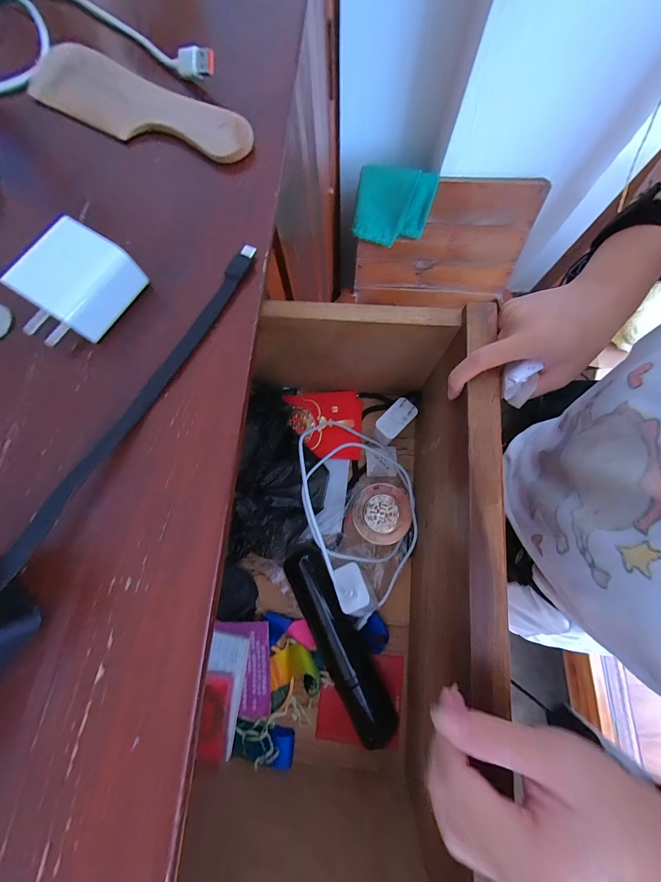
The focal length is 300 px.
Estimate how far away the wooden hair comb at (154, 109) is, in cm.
21.5
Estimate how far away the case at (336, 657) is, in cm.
32.6
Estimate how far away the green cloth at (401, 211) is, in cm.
70.5
